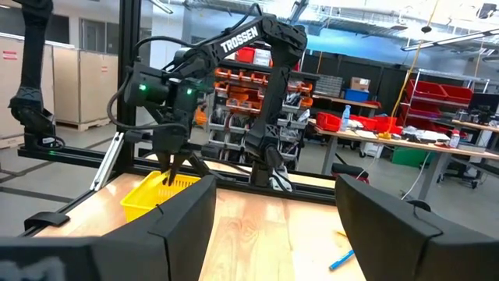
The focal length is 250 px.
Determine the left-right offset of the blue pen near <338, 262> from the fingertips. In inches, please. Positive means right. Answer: 5.6
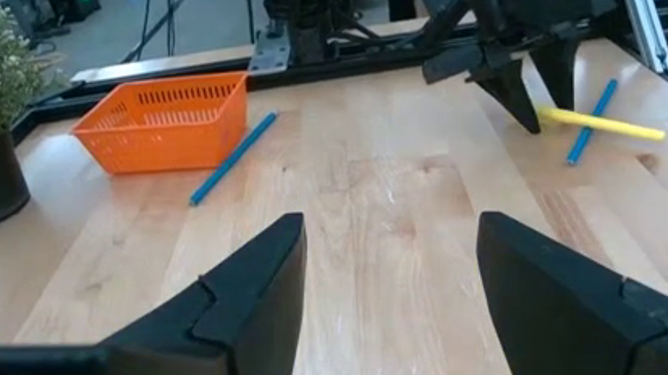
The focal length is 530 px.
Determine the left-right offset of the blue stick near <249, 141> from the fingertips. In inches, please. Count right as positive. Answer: -4.5
